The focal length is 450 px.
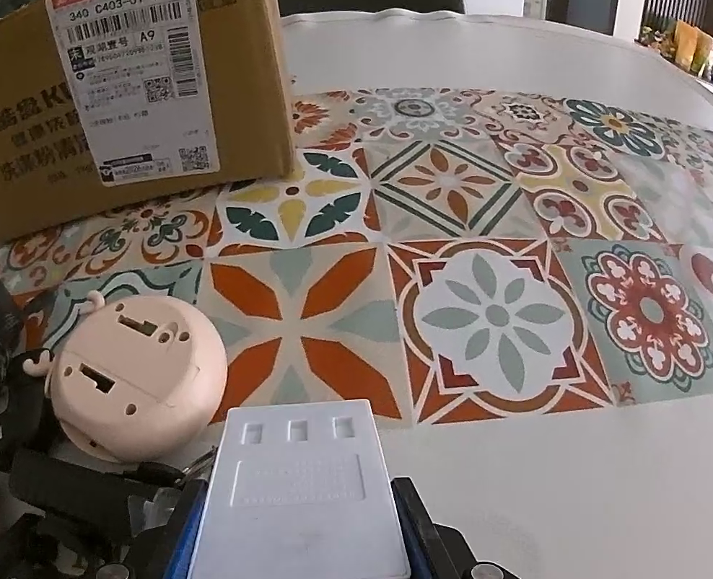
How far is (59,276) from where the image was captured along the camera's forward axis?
226mm

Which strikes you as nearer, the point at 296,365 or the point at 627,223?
the point at 296,365

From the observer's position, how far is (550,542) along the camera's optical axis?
0.425 ft

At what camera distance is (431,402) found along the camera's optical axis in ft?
0.549

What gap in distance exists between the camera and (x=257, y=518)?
8.9 centimetres

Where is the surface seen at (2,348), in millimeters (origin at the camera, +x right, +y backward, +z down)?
(-156, -151, 19)

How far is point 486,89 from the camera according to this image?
14.05 inches

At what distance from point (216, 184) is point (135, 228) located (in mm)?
58

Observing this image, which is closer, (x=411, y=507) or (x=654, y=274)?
(x=411, y=507)

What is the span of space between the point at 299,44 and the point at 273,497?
490mm

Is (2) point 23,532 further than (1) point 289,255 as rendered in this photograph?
No

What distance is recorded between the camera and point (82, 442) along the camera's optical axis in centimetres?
13.1

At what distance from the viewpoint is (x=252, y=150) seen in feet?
0.788

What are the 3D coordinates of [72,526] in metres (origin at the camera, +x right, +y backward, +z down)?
(-0.096, -0.113, 0.078)

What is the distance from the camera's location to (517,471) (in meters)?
0.148

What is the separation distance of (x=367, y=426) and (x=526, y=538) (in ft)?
0.242

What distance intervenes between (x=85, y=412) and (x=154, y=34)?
0.177m
